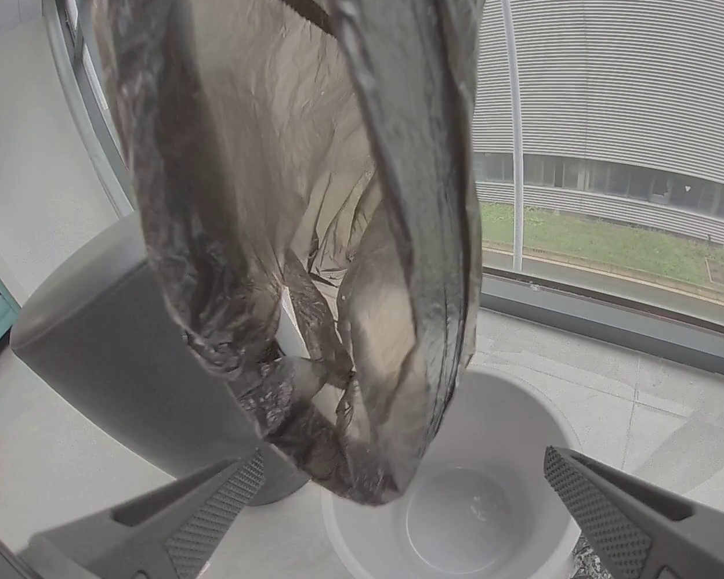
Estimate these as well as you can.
What's the distance to the point at 276,487 from the camera position?

Approx. 16.8 inches

How far is the point at 189,390 from me, looking through this camera?

Approx. 11.0 inches

Which of the two, the point at 167,383 or the point at 208,416, is further from the camera?

The point at 208,416

How far is the point at 218,430 away from the point at 189,390?

Approx. 2.9 inches

Estimate the distance between the camera and the point at 218,430.

Approx. 12.6 inches

Camera-to-point at 498,244 range?

Approx. 26.4 inches

distance from the point at 167,383 to the point at 276,487?

Approx. 11.2 inches

Determine the distance from the point at 208,416 to the point at 498,244.

Approx. 26.2 inches

